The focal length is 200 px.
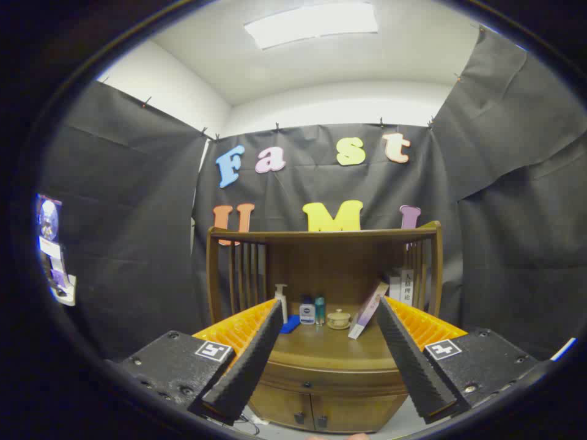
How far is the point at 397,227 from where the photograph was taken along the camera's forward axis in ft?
3.177

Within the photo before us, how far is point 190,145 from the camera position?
4.264 feet

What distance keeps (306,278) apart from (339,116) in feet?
5.290

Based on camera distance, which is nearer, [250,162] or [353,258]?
[353,258]

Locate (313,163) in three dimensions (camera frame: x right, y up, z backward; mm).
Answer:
(123, 422, -1231)

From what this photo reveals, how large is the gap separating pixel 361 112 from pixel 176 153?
5.261 ft

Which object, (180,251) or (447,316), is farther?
(180,251)

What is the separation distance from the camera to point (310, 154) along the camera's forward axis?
1.266 meters

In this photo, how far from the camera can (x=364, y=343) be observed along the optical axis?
448mm

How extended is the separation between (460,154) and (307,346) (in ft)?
4.160

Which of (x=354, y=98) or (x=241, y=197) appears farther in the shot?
(x=354, y=98)

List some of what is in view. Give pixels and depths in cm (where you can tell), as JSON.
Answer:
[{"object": "brown countertop", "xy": [330, 348], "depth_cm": 44.7}, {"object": "closed wooden drawer", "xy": [330, 380]}]

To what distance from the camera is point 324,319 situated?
66.2 cm

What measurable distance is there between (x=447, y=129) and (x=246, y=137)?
1.517 metres

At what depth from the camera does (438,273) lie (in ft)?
0.935

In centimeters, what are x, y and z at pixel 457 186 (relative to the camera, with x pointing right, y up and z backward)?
(90.2, 22.7, -80.7)

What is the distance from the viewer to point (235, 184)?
132.9 cm

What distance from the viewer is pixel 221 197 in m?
1.325
